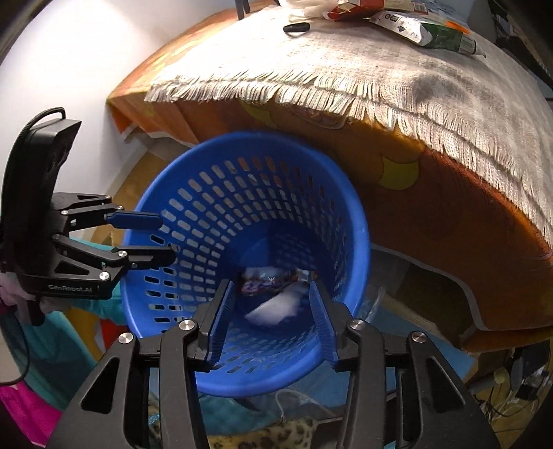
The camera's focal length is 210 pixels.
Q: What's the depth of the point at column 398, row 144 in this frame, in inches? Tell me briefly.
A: Around 4.3 inches.
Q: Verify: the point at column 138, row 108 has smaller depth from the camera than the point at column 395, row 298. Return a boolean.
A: False
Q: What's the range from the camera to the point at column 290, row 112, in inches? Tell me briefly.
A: 5.7 inches or so.
